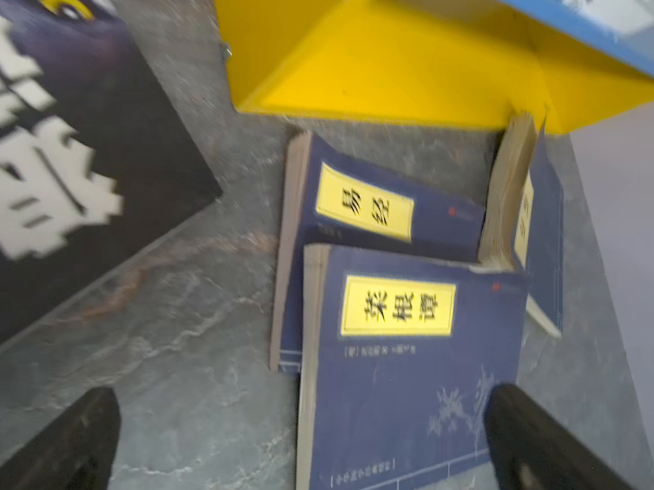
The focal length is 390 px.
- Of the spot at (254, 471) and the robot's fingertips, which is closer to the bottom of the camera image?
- the spot at (254, 471)
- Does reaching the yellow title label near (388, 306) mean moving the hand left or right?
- right
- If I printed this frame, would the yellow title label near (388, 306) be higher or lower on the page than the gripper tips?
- higher
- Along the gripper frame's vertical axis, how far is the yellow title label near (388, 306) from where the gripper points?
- down: 7.4 cm
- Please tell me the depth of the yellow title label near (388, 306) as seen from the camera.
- around 23.1 cm
